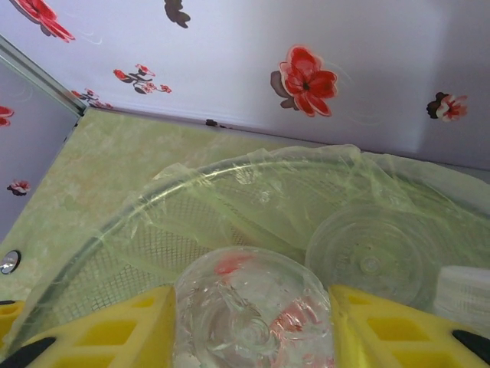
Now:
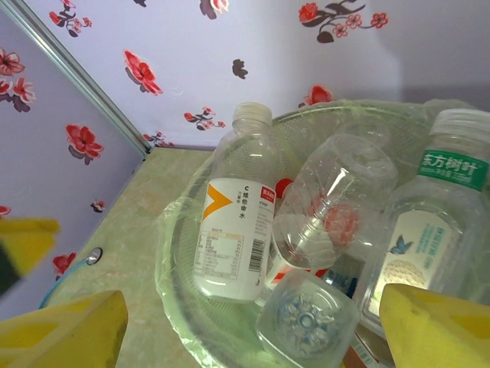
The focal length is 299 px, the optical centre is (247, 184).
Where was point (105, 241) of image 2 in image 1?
[24, 241]
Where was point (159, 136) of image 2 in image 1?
[91, 95]
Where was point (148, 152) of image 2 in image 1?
[81, 115]
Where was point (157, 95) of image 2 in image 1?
[68, 42]
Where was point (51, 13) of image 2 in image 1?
out of view
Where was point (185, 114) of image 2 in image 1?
[115, 71]
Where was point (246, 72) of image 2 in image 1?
[187, 17]
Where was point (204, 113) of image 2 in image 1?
[140, 73]
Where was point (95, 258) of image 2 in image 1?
[11, 265]
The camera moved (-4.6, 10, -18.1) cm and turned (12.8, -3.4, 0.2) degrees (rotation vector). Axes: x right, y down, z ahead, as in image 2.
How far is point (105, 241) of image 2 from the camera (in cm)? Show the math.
Same point in image 1: (24, 241)
Lens distortion: small
Without the rotation = (24, 241) rotated by (-12.8, 3.4, -0.2) degrees = (37, 311)
Disparity in y = 311 - 241 = 70 px
Pixels from centre = 311 - 184 = 127 px
Depth = (focal length * move down - pixels from centre * move ahead) / disparity = (299 * 10 - 127 * (-18.1)) / 70 = (2990 - (-2298.7)) / 70 = 5288.7 / 70 = 75.6 cm
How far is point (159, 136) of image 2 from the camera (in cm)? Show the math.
Same point in image 1: (91, 95)
Lens distortion: small
Without the rotation = (91, 95) rotated by (-12.8, 3.4, -0.2) degrees = (118, 166)
Disparity in x = 118 - 159 = -41 px
Pixels from centre = 118 - 247 = -129 px
Depth = (focal length * move right - pixels from centre * move ahead) / disparity = (299 * (-4.6) - (-129) * (-18.1)) / (-41) = (-1375.4 - 2334.9) / (-41) = -3710.3 / (-41) = 90.5 cm
